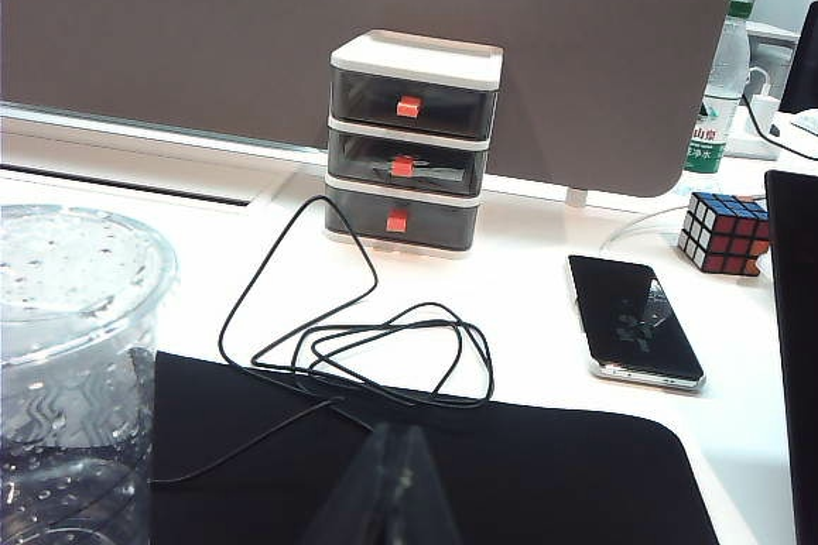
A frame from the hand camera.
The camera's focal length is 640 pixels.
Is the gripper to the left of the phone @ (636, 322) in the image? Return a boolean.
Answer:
true
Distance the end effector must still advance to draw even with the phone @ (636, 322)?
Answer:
29.3 cm
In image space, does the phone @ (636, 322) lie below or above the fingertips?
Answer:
above
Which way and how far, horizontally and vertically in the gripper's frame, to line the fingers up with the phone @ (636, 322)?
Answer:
13.1 cm right / 23.6 cm down
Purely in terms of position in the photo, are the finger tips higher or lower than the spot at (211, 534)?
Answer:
higher
